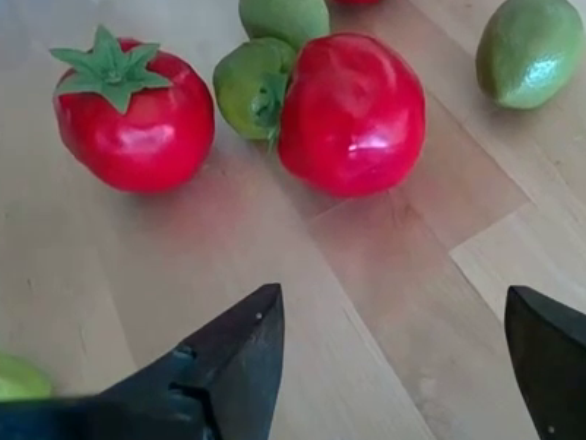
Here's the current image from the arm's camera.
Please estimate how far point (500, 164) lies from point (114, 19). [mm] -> 271 millimetres.
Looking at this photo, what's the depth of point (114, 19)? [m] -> 0.340 metres.
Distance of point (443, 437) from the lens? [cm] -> 16.8 centimetres.
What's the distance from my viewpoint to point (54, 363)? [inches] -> 8.7 inches.
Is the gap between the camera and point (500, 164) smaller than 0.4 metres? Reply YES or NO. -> YES.
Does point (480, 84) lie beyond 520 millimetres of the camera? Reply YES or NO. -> NO.
